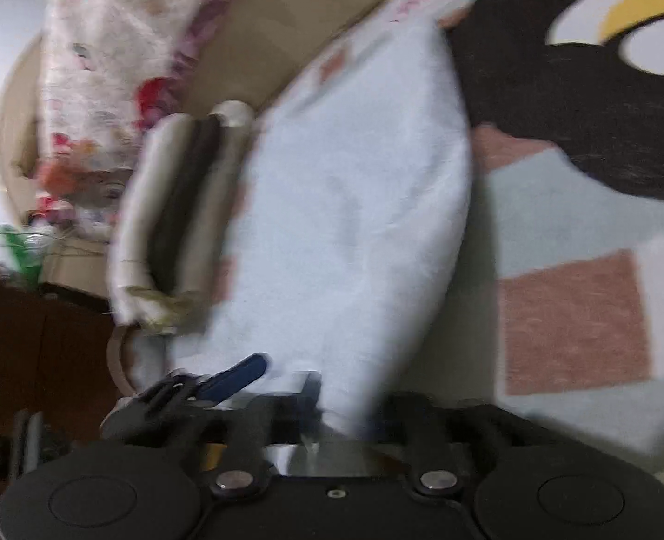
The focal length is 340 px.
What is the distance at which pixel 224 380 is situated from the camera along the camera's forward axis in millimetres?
220

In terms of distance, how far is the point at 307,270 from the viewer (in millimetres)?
292

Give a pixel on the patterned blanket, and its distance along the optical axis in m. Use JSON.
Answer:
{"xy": [573, 315], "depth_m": 0.118}

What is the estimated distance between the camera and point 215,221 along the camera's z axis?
0.513m

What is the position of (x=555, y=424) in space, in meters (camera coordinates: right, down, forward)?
(0.091, 0.060, 0.107)

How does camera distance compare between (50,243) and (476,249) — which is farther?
(50,243)

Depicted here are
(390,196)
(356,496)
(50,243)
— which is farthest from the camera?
(50,243)

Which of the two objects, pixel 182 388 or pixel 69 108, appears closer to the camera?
pixel 182 388

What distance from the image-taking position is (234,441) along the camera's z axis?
6.7 cm

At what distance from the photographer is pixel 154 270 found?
0.418 m

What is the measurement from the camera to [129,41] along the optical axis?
0.439 m

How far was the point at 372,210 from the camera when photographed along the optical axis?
0.216 m

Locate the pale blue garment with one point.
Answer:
(355,203)

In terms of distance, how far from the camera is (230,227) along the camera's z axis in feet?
1.679

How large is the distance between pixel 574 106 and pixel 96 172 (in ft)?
3.049

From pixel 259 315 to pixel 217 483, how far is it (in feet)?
0.971

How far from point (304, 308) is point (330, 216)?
3.08 inches

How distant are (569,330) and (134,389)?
764mm

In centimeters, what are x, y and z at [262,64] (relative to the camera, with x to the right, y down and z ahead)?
(-12.3, -36.6, 52.5)
